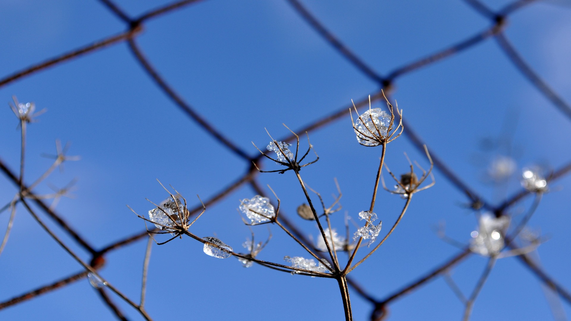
Looking through the camera, the dry plant stem at column 259, row 261 is about 5.1 in away.
Seen from the camera, the slender twig at column 145, row 270 lies at a depth of 6.4 in.
Looking through the camera, the ice crystal at column 306, row 264 is about 6.3 in away.
